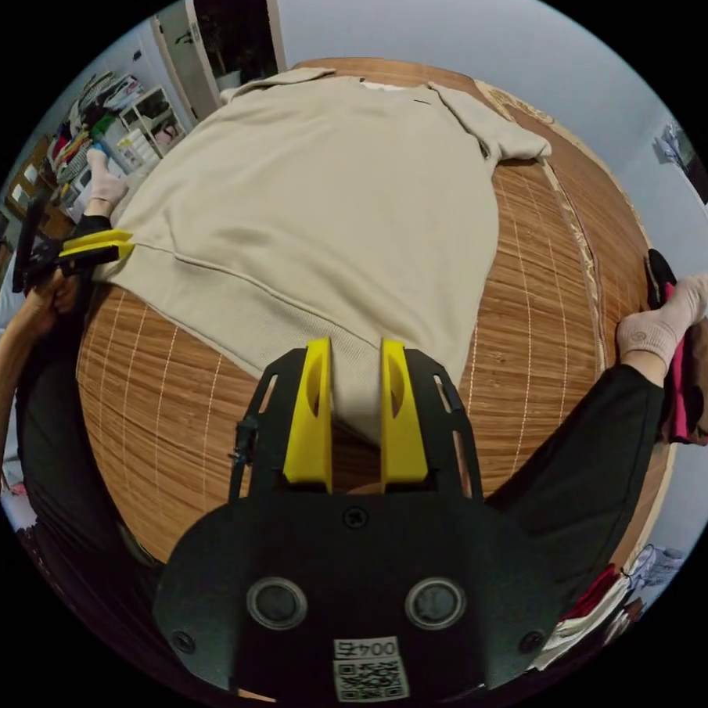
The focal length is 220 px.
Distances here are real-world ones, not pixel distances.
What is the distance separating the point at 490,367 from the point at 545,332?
0.085 m

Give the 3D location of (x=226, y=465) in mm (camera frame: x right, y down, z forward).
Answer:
(-114, 98, 162)

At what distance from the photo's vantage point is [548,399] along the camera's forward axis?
16.7 centimetres

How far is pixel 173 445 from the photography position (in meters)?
0.165

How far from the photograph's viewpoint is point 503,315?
0.606 feet

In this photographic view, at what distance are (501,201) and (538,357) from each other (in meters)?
0.214

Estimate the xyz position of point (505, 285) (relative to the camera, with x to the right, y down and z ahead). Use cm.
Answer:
(15.8, -7.1, 19.0)

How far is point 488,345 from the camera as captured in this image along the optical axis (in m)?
0.180

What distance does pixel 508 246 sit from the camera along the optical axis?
20.0 centimetres

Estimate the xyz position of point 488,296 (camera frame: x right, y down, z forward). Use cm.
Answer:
(13.2, -5.7, 18.9)

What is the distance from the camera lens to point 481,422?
16.8cm

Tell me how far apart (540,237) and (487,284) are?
0.134 meters

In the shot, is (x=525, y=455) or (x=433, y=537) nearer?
(x=433, y=537)

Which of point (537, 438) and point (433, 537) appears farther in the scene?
point (537, 438)

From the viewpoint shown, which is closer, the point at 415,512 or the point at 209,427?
the point at 415,512

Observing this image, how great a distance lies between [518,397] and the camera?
0.170 metres

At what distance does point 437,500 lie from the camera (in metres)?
0.048

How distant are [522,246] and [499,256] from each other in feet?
0.146

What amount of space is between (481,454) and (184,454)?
0.279 metres

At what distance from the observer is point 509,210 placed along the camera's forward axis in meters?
0.210
